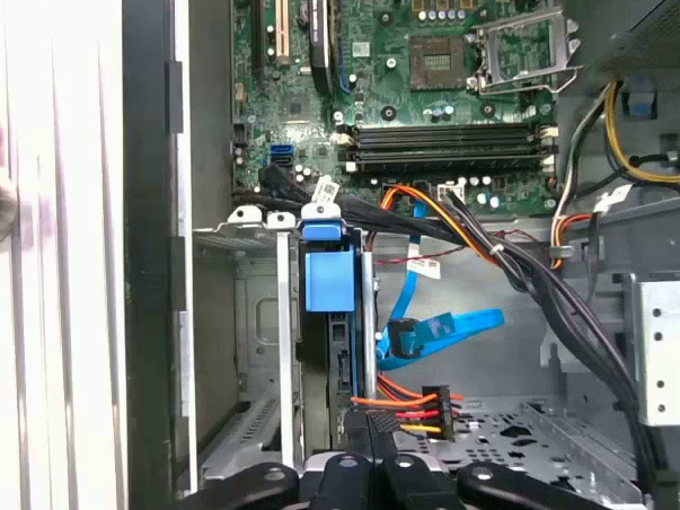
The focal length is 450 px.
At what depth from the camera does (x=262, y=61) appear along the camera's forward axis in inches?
13.43

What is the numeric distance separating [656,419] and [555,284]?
9.3 centimetres

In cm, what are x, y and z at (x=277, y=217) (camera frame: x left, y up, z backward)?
(2.8, 1.7, -20.1)

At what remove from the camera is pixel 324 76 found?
28.9cm

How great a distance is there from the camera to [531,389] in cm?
34.6

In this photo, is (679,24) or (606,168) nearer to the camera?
(679,24)

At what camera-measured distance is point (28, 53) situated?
37.6 centimetres

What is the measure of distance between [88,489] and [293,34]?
15.75 inches

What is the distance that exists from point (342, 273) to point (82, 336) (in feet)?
0.90

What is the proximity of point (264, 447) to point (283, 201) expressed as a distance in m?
0.15

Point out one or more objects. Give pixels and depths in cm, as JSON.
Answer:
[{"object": "red-orange power plug", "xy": [433, 410], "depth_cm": 20.6}, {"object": "disk", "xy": [326, 289], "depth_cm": 19.8}]

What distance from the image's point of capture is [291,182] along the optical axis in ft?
0.92

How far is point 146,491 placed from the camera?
0.18m

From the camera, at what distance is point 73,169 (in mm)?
370

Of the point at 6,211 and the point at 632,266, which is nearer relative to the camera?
the point at 632,266

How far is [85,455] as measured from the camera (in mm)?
360

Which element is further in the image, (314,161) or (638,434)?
(314,161)

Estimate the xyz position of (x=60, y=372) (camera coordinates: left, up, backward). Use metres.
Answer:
(0.230, -0.097, -0.363)
